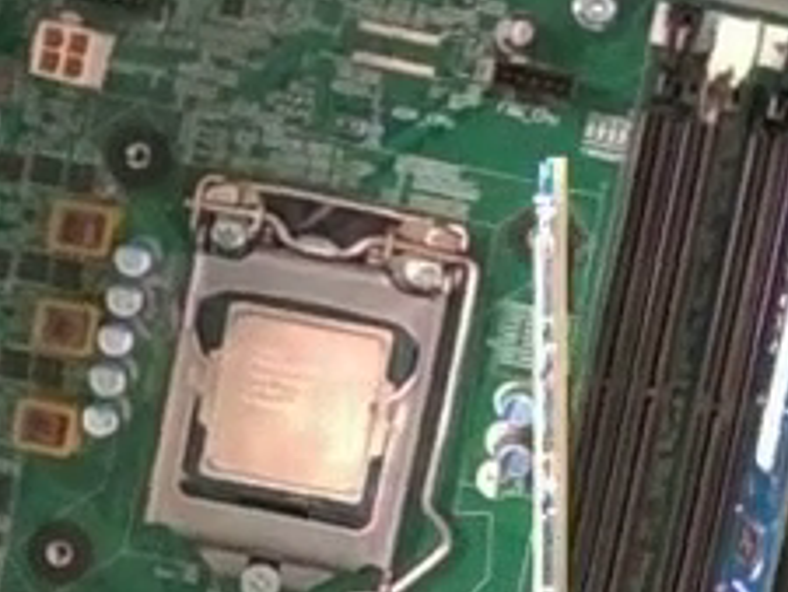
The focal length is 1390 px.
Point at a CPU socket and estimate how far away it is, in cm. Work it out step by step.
Pixel: (323, 320)
Opposite edges: (285, 582), (343, 201)
Size in pixels = sqrt((343 - 285)^2 + (582 - 201)^2) = 385 px
True size: about 7.1 cm
Depth = focal length * true size / size in pixels = 1390 * 7.1 / 385 = 25.6 cm
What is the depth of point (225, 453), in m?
0.252
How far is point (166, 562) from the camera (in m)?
0.258
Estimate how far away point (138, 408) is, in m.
0.256
